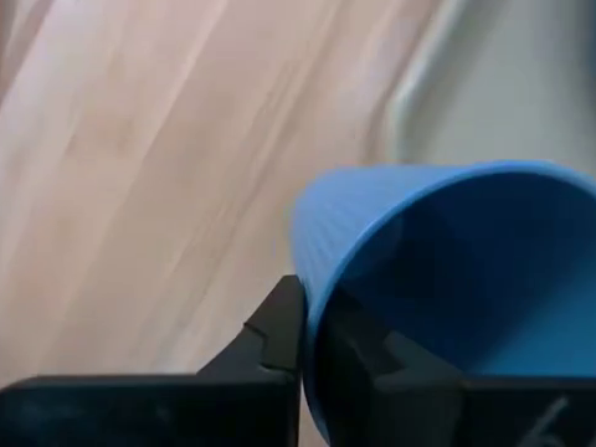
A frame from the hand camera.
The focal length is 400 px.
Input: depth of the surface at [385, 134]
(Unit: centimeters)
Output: 25.3 cm
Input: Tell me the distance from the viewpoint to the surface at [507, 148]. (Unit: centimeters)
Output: 25.9 cm
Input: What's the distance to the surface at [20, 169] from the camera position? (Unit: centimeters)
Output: 23.1 cm
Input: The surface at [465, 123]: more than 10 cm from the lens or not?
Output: yes
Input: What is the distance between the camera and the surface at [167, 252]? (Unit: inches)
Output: 9.6 in
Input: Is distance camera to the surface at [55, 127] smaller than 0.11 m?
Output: no
